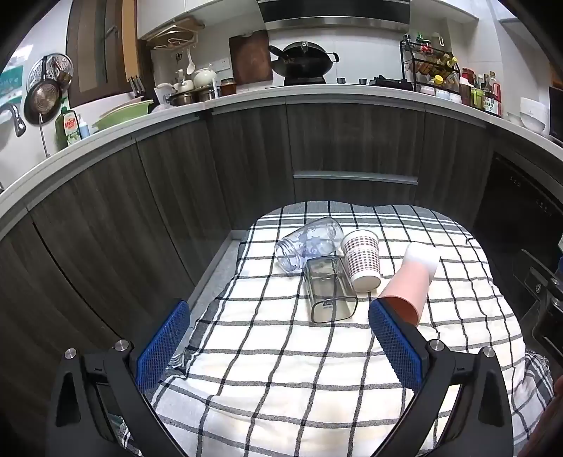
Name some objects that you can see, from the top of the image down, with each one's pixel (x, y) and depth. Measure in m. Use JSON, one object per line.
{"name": "black wok", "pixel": [302, 59], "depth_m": 0.737}
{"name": "green plastic basin", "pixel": [127, 113], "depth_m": 0.670}
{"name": "clear glass jar", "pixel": [322, 237], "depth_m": 0.407}
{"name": "patterned paper cup", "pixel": [360, 247], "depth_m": 0.343}
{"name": "pink cup", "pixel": [406, 292], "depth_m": 0.245}

